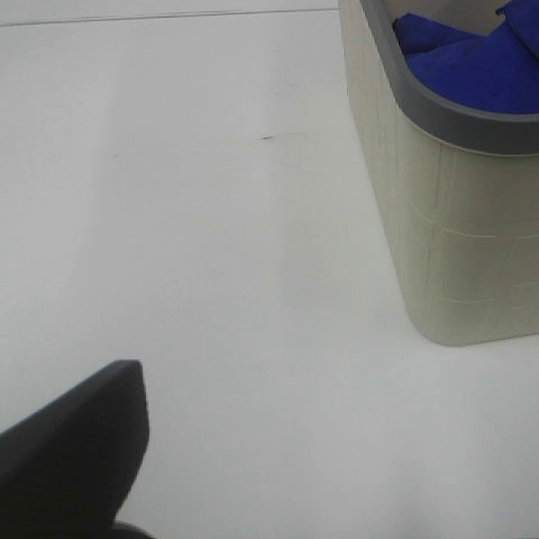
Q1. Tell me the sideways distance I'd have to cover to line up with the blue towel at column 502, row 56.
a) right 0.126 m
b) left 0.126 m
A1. a) right 0.126 m

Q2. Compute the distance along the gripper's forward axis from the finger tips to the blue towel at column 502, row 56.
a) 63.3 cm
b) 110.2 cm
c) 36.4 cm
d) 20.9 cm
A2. c) 36.4 cm

